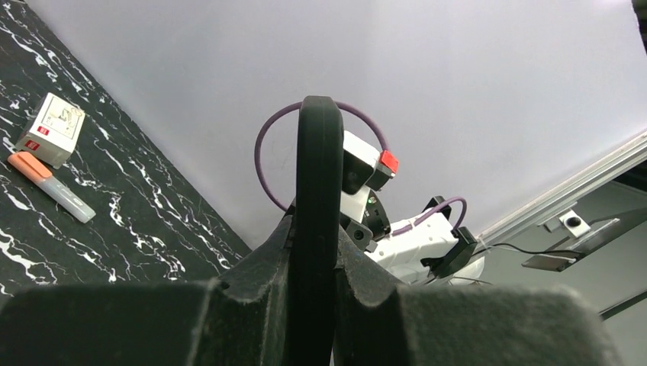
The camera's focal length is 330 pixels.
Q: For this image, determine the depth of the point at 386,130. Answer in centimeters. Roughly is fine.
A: Approx. 73 centimeters.
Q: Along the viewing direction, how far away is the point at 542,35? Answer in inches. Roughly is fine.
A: Approx. 26 inches.
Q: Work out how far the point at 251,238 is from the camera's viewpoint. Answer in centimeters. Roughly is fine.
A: Approx. 81 centimeters.
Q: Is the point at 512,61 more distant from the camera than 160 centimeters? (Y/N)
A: N.
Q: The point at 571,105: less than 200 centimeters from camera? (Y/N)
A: Y.
